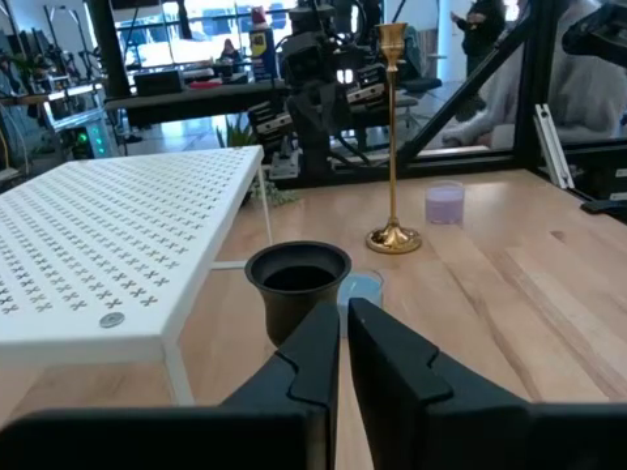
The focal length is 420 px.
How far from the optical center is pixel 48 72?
4.249 meters

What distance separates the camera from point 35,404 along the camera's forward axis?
1.033 ft

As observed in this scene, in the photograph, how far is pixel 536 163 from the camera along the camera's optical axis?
720mm

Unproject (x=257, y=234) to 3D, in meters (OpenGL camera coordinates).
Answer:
(-0.076, 0.001, -0.572)

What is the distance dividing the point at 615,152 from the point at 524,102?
180 mm

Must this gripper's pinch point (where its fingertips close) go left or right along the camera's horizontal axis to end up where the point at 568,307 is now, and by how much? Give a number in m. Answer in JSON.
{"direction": "right", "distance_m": 0.218}

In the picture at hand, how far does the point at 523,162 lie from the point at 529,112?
0.082m

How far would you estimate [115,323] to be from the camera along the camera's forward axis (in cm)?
16.4

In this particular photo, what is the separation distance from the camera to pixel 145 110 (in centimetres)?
101.5

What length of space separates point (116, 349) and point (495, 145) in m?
0.783

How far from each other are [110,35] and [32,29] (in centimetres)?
425.4

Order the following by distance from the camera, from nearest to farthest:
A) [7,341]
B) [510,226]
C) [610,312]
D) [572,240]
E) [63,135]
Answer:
[7,341] → [610,312] → [572,240] → [510,226] → [63,135]

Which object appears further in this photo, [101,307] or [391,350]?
[101,307]

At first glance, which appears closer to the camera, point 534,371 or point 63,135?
point 534,371

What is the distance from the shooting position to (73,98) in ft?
15.019

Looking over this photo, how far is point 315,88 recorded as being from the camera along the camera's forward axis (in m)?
0.537

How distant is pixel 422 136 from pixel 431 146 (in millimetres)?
86

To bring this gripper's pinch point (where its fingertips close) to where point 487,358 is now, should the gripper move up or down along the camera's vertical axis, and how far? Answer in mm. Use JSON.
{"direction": "down", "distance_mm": 75}

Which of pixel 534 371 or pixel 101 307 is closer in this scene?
pixel 101 307

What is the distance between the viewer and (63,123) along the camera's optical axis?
436.9cm

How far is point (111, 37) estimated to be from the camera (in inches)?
39.37

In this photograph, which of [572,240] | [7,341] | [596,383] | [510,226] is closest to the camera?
[7,341]

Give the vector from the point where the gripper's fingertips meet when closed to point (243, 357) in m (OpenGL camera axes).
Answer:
(-0.064, -0.081, -0.238)

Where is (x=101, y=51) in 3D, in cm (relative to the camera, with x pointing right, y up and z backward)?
(-52.0, 44.9, -101.3)

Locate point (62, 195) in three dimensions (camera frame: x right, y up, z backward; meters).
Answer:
(-0.207, 0.033, -0.339)

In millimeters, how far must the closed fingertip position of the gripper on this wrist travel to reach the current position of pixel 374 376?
29

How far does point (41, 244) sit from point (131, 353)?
0.439ft
